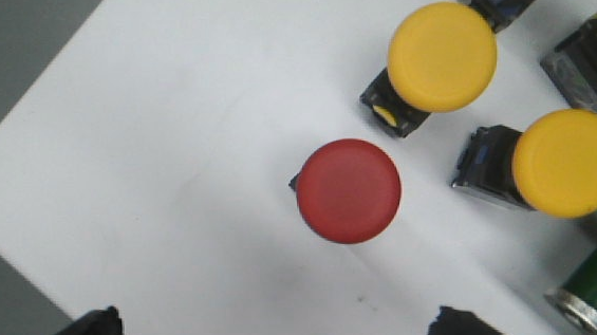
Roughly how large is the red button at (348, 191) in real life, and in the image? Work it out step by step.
Real size ≈ 3.8 cm
Opposite edges: (296, 191), (400, 191)
Apparent size = 400 - 296 = 104 px
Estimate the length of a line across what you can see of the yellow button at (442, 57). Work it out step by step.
Real size ≈ 3.8 cm
Opposite edges: (388, 57), (496, 57)
Apparent size = 496 - 388 = 108 px
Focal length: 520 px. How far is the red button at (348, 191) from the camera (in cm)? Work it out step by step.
Depth = focal length * real size / apparent size = 520 * 3.8 / 104 = 19.0 cm
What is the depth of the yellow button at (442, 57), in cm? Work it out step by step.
Depth = focal length * real size / apparent size = 520 * 3.8 / 108 = 18.3 cm
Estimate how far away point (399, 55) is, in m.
0.186
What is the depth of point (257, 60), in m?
0.261
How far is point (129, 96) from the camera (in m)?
0.264
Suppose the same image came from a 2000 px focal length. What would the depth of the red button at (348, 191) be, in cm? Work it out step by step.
Depth = focal length * real size / apparent size = 2000 * 3.8 / 104 = 73.1 cm
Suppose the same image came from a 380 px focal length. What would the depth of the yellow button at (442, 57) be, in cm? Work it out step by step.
Depth = focal length * real size / apparent size = 380 * 3.8 / 108 = 13.4 cm
